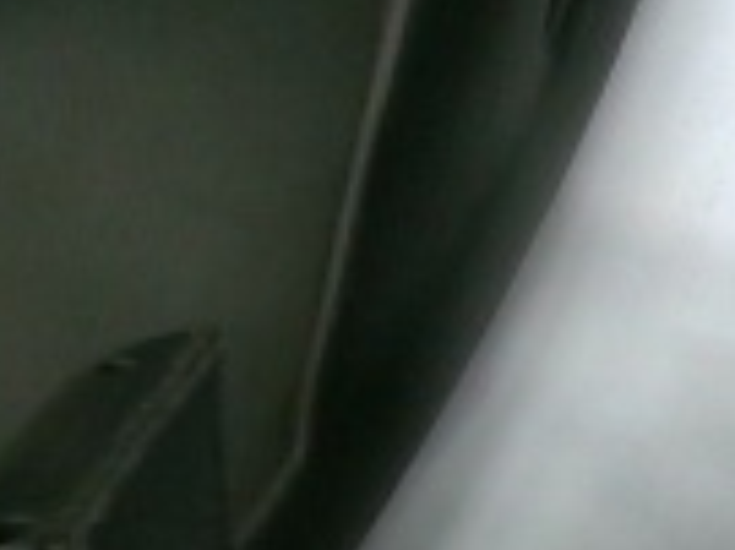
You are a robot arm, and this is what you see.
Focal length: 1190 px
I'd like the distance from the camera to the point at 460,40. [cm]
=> 14.4
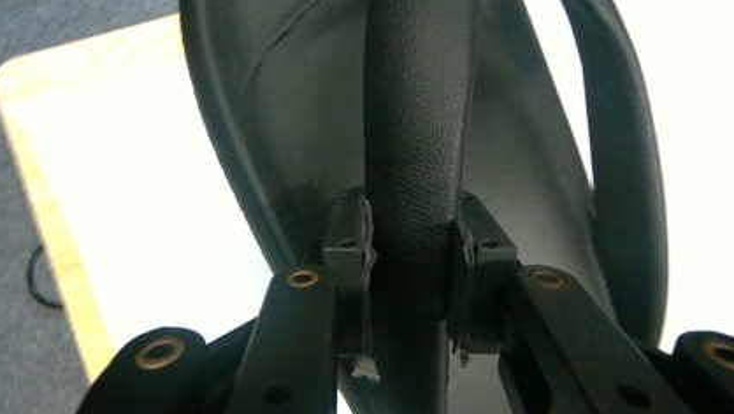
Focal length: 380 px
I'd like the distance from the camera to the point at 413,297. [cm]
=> 9.4
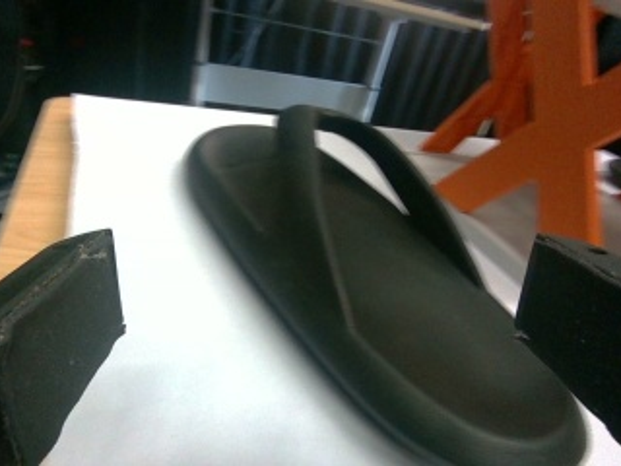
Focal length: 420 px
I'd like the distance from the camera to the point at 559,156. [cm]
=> 24.0
